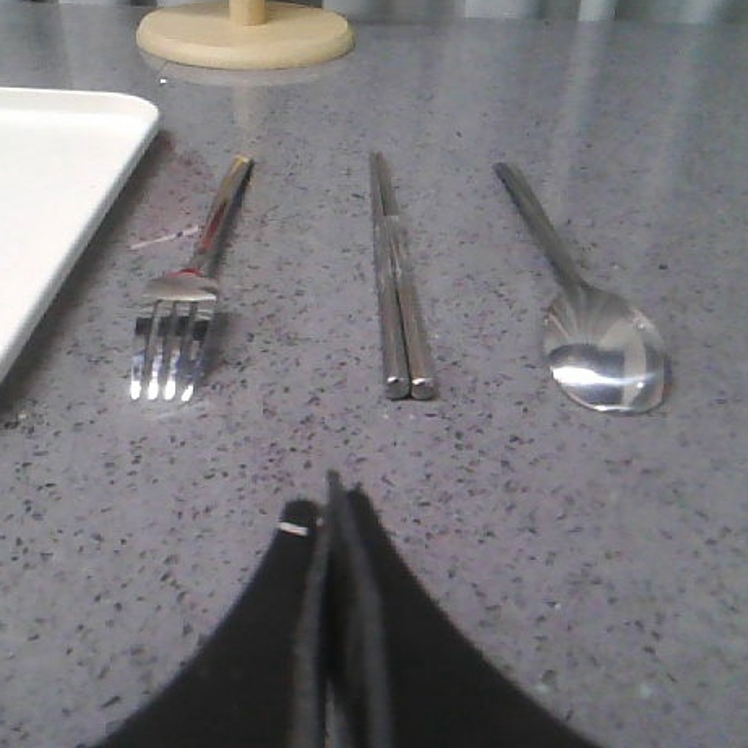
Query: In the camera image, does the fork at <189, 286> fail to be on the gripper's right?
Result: yes
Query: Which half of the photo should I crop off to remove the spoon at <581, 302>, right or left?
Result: right
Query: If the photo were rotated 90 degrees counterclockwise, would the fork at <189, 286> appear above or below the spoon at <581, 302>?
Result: below
